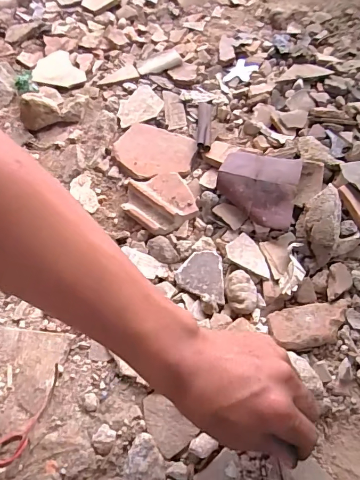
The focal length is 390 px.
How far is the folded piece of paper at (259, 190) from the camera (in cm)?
49.6
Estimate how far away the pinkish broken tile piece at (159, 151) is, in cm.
54.8
